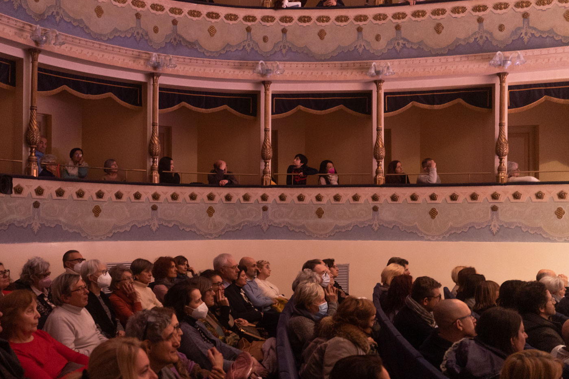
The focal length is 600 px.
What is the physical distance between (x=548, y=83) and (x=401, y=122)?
2.90m

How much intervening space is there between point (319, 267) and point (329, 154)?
5.53 meters

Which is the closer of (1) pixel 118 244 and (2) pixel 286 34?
(1) pixel 118 244

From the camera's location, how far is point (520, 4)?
32.6 ft

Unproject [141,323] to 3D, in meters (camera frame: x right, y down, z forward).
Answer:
(-0.64, 0.60, 2.66)

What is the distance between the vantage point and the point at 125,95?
969 centimetres

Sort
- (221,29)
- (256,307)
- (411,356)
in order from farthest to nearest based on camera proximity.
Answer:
(221,29) → (256,307) → (411,356)

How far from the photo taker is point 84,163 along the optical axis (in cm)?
909

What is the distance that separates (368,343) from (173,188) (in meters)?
6.50

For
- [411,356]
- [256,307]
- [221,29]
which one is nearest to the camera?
[411,356]

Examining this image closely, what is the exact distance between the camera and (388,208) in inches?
385

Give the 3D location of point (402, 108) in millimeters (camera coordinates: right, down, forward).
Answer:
(1992, -1376, 10488)

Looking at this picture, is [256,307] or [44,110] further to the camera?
[44,110]

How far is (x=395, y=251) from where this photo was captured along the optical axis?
962cm

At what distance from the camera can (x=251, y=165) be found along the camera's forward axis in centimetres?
1093

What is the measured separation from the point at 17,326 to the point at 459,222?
781 cm

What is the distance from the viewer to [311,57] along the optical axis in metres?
10.4

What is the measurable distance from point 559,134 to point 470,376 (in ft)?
33.3

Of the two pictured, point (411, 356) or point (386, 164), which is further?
point (386, 164)

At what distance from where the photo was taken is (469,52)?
1006 centimetres

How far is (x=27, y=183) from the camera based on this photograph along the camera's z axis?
745 cm

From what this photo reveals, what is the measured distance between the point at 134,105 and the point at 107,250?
2.62 meters

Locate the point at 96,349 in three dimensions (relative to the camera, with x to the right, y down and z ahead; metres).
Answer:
(-0.62, 0.53, 1.94)
